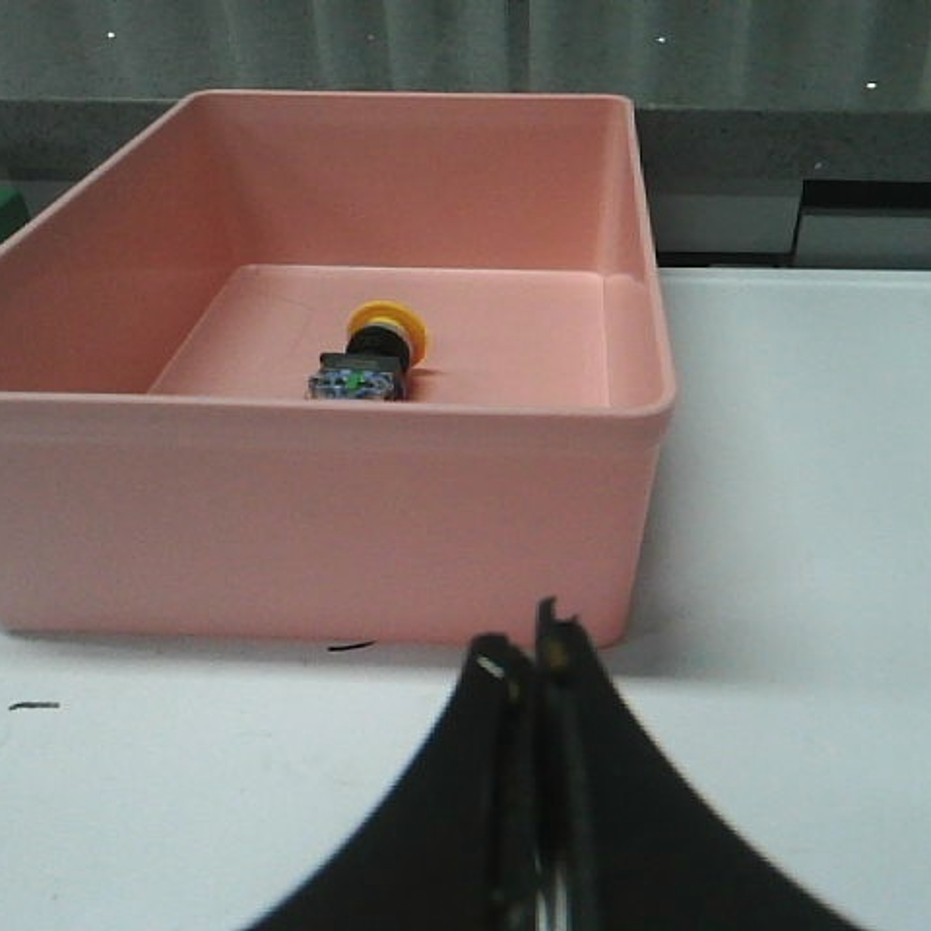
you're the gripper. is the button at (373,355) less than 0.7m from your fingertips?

Yep.

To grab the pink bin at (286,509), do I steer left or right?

The pink bin at (286,509)? left.

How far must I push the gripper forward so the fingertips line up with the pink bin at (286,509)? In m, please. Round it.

0.17m forward.

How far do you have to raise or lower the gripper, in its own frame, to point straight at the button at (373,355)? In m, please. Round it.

It's 0.04m down.

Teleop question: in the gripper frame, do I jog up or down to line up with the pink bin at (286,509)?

The gripper should go down.

